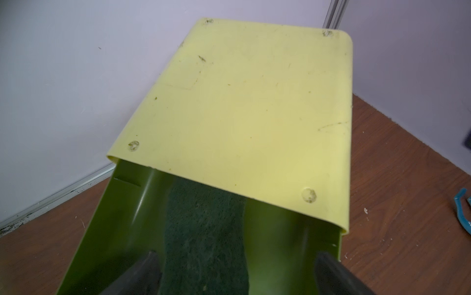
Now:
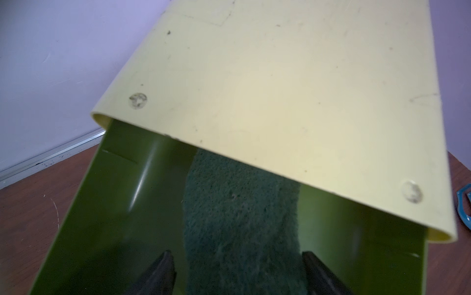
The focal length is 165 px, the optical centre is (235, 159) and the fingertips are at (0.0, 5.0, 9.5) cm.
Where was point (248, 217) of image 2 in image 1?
[207, 219]
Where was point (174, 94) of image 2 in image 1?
[156, 139]
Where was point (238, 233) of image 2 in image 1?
[200, 231]
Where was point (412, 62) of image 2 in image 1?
[325, 99]
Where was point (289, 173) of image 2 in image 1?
[224, 187]
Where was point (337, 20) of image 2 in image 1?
[272, 72]
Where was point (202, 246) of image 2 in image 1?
[175, 241]
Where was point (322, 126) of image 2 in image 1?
[252, 152]
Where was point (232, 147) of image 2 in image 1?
[189, 172]
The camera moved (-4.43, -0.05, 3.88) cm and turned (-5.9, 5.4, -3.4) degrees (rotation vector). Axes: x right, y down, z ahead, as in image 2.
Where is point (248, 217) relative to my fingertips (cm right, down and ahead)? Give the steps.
Match in image 1: (207, 219)
Lens distortion: small
Corrected for the turn = (207, 219) rotated by (5.9, -5.4, 3.4) degrees = (189, 199)
Shift in x = 189 - 248 = -59 px
Pixels from centre = 189 - 235 = -46 px
Depth = (focal length · move right - pixels from centre · move ahead) / shift = (165 · (-4.43) - (-46) · 3.88) / (-59) = (-730.95 - (-178.48)) / (-59) = -552.47 / (-59) = 9.4 cm
Right of the camera ≈ 0.7 cm
Down from the camera ≈ 3.1 cm
From the fingertips = (right, down, depth) - fingertips = (0.7, 3.1, 9.4) - (0.0, 5.0, 9.5) = (0.7, -1.9, -0.1) cm
Is that point where the fingertips would close? no
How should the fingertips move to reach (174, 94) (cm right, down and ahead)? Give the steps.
Match in image 1: (156, 139)
Lens distortion: small
Corrected for the turn = (156, 139) rotated by (5.9, -5.4, 3.4) degrees = (136, 114)
Shift in x = 136 - 174 = -38 px
Pixels from centre = 136 - 235 = -99 px
Depth = (focal length · move right - pixels from centre · move ahead) / shift = (165 · (-4.43) - (-99) · 3.88) / (-38) = (-730.95 - (-384.12)) / (-38) = -346.83 / (-38) = 9.1 cm
Right of the camera ≈ -3.4 cm
Down from the camera ≈ -3.3 cm
From the fingertips = (right, down, depth) - fingertips = (-3.4, -3.3, 9.1) - (0.0, 5.0, 9.5) = (-3.4, -8.3, -0.4) cm
Is that point where the fingertips would close? no
